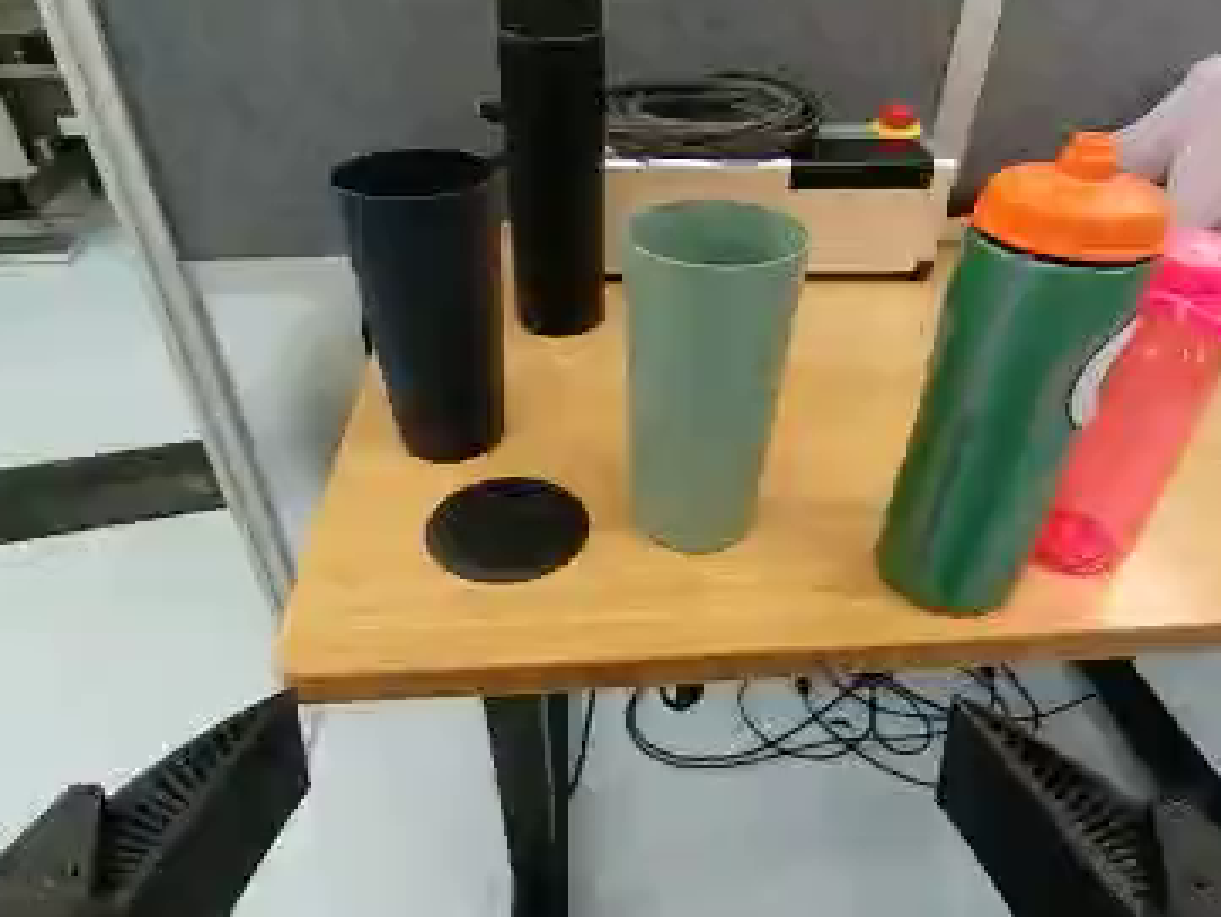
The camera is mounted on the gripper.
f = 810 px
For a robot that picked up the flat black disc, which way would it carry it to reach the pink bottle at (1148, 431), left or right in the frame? right
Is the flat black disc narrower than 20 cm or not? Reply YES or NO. YES
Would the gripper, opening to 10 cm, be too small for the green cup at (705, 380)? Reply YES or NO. NO
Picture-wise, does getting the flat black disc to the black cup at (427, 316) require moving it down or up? up
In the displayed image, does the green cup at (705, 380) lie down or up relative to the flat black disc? up
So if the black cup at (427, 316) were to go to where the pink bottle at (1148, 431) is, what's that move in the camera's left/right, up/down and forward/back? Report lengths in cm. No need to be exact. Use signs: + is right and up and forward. [36, -7, -6]
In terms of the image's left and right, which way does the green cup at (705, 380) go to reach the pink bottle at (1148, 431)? right
